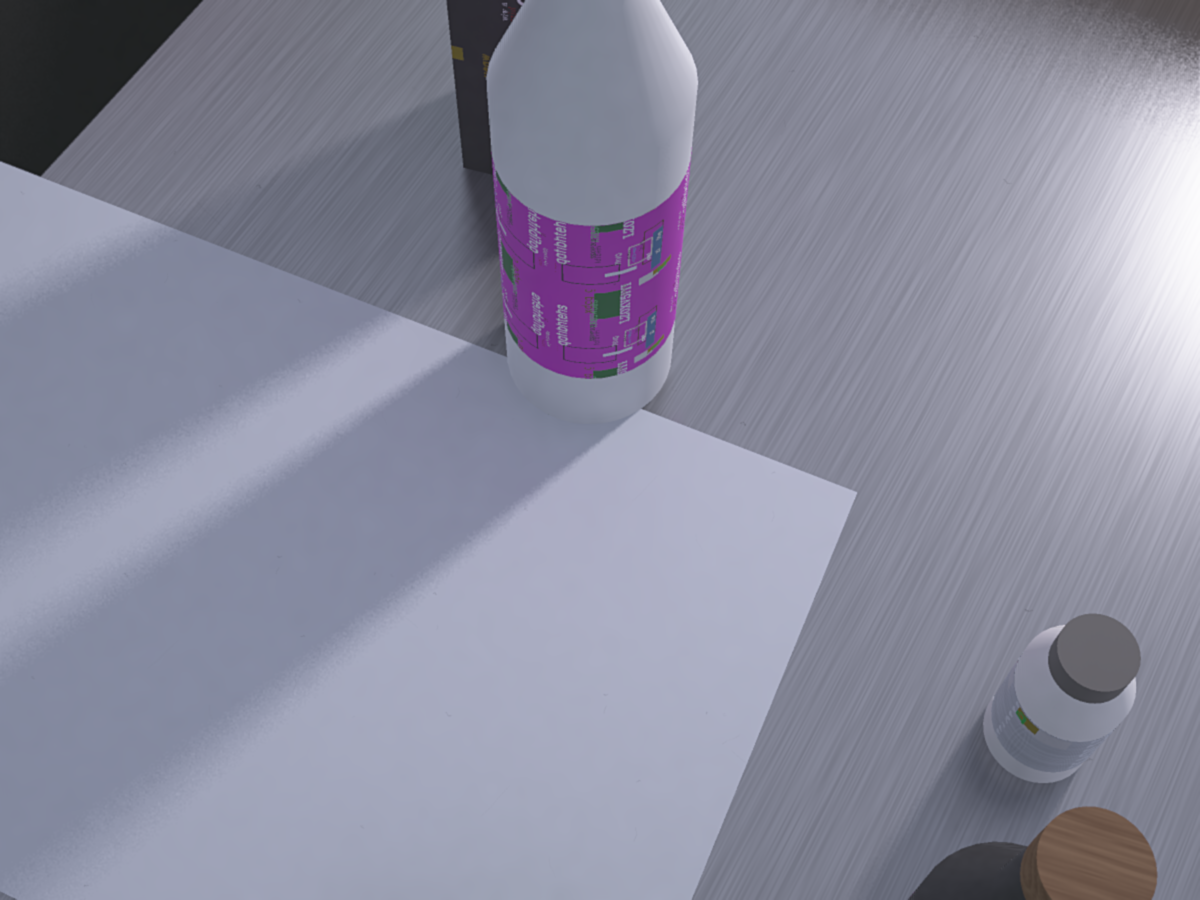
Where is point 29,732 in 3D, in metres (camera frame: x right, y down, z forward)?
(-0.232, 0.115, 0.651)

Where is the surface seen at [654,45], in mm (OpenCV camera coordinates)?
(18, -137, 542)

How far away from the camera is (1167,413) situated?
0.729 meters

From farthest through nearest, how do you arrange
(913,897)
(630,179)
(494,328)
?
1. (494,328)
2. (630,179)
3. (913,897)

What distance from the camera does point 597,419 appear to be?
71.8cm

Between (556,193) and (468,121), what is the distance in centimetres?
19.7

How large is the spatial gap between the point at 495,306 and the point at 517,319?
0.266ft

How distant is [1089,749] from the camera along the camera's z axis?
0.612 meters

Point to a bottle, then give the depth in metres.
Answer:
(1063, 698), 0.586 metres

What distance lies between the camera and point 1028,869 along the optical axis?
408 mm

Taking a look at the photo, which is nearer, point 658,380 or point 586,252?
point 586,252

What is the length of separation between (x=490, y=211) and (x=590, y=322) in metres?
0.154

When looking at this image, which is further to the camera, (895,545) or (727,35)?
(727,35)

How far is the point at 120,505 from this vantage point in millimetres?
699

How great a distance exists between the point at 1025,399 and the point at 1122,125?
0.572 ft

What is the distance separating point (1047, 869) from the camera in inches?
15.73

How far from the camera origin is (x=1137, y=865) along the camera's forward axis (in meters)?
0.400

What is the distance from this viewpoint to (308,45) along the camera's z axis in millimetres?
827
